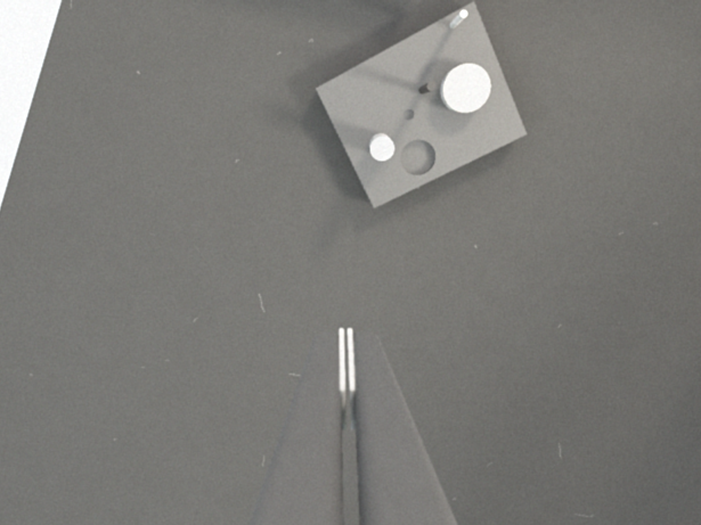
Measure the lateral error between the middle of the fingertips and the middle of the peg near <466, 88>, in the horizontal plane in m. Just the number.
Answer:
0.09
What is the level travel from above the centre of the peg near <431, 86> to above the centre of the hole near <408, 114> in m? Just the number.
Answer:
0.02
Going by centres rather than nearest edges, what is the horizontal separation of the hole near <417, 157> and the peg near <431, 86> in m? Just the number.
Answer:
0.05
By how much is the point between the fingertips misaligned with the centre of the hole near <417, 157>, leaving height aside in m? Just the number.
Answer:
0.04
